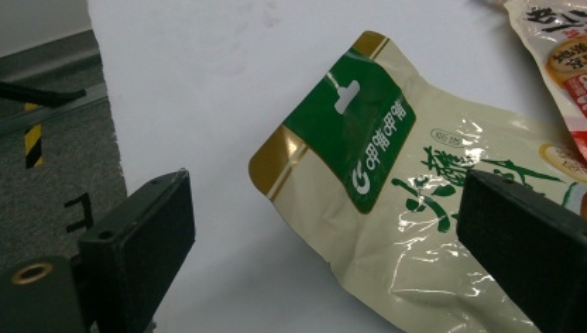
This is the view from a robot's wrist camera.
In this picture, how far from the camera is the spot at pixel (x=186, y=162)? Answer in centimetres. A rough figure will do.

16cm

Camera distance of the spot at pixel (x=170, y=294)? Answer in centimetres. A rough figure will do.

13cm

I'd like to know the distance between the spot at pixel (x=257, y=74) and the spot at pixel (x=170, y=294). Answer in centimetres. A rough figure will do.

13cm

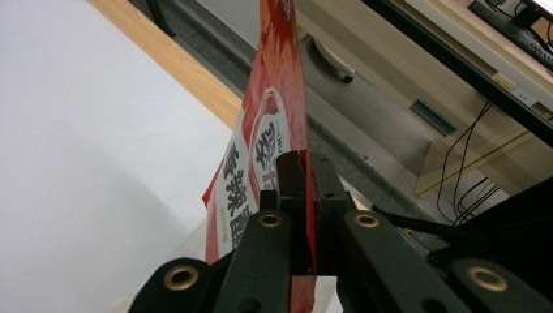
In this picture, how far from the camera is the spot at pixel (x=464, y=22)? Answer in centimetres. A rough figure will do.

104cm

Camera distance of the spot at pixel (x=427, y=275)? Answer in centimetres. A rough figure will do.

5cm

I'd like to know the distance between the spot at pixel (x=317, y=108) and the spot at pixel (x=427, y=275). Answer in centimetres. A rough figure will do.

157cm

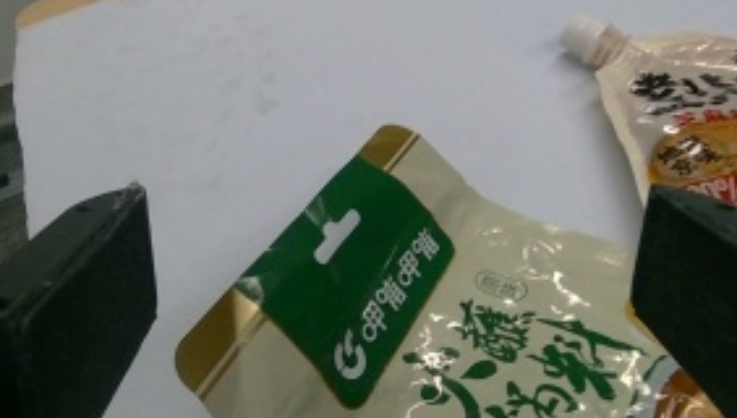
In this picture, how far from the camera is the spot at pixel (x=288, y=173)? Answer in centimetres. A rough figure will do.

25cm

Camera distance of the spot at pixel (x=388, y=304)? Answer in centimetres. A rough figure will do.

18cm

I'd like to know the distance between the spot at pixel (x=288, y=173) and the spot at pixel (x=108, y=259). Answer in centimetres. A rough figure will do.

17cm

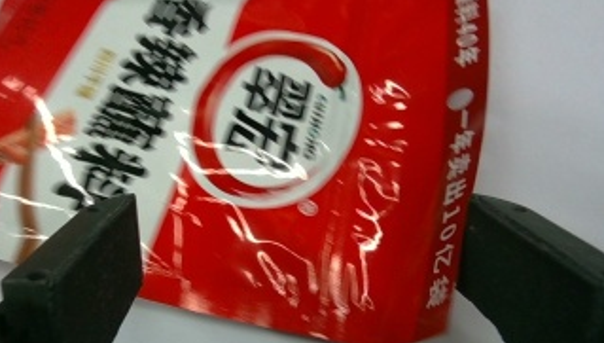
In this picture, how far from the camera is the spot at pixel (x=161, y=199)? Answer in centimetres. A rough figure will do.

14cm

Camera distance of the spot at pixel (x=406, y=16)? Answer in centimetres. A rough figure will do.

17cm

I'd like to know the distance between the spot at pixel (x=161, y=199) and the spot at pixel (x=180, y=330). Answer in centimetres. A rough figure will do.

4cm

